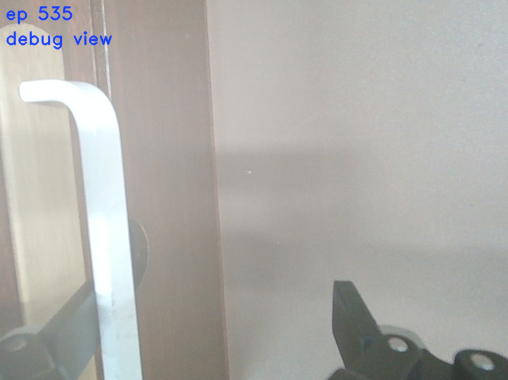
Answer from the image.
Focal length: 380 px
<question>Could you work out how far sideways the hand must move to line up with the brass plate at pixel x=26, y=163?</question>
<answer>6.7 cm to the left</answer>
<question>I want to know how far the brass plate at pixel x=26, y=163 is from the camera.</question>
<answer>13.4 cm</answer>
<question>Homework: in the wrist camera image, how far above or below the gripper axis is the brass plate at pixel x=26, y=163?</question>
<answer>6.2 cm up</answer>
